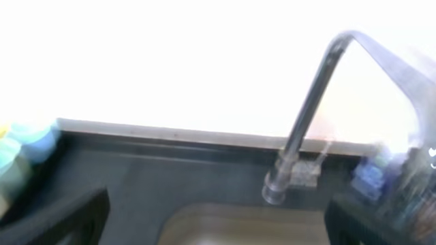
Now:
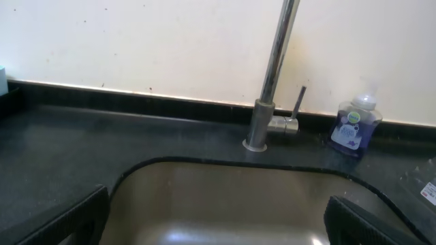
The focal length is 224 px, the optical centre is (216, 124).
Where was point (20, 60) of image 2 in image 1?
[59, 114]
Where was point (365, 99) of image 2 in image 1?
[393, 155]
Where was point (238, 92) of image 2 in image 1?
[261, 136]
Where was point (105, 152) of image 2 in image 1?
[141, 211]
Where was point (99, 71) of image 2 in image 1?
[128, 121]
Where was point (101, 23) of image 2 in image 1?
[126, 84]
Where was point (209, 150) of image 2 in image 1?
[231, 205]
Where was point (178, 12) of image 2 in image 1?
[200, 73]
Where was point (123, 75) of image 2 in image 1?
[150, 125]
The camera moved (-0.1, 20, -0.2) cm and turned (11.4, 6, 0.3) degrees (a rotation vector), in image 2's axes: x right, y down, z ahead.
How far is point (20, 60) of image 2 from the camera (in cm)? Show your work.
In image 1: (59, 114)
Lens distortion: small
Corrected for the turn = (59, 114) rotated by (-11.4, -6, -0.3) degrees = (19, 161)
Shift in y = 161 - 60 = 101 px
Pixels from centre = 161 - 124 = 37 px
Depth = (focal length · move down - pixels from centre · move ahead) / shift = (224 · 20 - 37 · (-0.2)) / 101 = (4480 - (-7.4)) / 101 = 4487.4 / 101 = 44.4 cm
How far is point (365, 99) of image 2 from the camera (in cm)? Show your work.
In image 1: (393, 155)
Lens distortion: small
Corrected for the turn = (393, 155) rotated by (-11.4, -6, -0.3) degrees = (365, 197)
Shift in y = 197 - 99 = 98 px
Pixels from centre = 197 - 124 = 73 px
Depth = (focal length · move down - pixels from centre · move ahead) / shift = (224 · 20 - 73 · (-0.2)) / 98 = (4480 - (-14.6)) / 98 = 4494.6 / 98 = 45.9 cm
